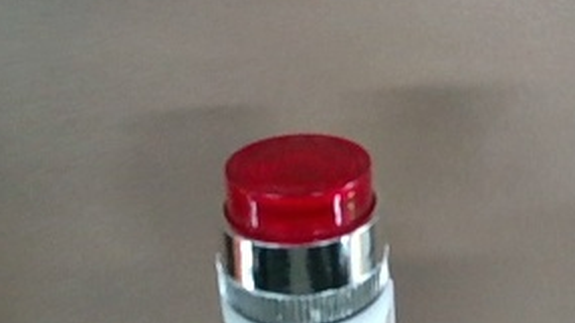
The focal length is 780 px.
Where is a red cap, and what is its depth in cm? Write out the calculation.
Pixel: (303, 184)
Edge pixels: (226, 188), (372, 188)
Size in pixels = 372 - 226 = 146 px
True size ≈ 2.2 cm
Depth = focal length * true size / size in pixels = 780 * 2.2 / 146 = 11.8 cm
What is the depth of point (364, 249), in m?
0.122
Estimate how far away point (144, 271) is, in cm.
17.4
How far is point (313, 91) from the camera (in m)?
0.159
